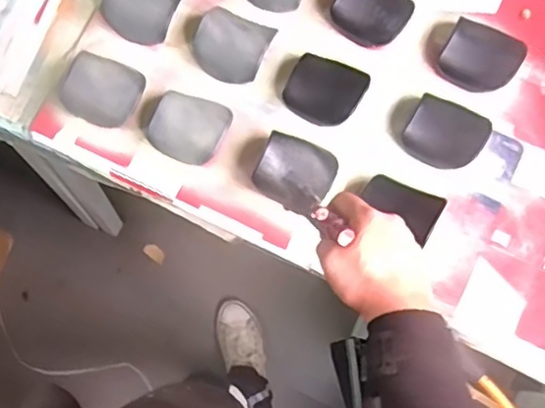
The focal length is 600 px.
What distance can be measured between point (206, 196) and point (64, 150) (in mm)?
196

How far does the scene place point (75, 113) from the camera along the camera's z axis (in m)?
0.763

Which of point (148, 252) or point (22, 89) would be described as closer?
point (22, 89)

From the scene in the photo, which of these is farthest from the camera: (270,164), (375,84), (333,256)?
(375,84)

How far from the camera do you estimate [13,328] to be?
60.13 inches

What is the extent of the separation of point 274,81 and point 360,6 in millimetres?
139

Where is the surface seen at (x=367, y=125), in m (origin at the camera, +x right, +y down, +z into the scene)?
(0.117, -0.097, 0.808)

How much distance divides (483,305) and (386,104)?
0.282 m

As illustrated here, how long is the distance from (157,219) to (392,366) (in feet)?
3.733

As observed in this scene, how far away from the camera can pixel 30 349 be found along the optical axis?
1533 millimetres

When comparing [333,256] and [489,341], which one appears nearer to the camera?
[333,256]

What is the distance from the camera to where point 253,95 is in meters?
0.817

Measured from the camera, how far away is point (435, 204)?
2.496 ft

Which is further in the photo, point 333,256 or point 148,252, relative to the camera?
point 148,252

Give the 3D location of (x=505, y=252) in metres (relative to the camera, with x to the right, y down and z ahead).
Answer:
(0.288, 0.064, 0.797)

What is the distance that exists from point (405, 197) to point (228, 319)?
0.801 meters

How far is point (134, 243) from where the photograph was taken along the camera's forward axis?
1538 mm

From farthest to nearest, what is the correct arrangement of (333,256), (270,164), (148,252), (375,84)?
(148,252) > (375,84) > (270,164) > (333,256)

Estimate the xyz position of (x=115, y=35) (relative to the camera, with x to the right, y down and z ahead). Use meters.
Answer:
(-0.211, -0.222, 0.814)

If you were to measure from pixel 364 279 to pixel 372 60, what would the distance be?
0.412 meters

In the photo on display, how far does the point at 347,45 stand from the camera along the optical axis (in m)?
0.843

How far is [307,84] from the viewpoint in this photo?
0.800 meters

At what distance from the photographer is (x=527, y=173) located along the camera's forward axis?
2.712 feet
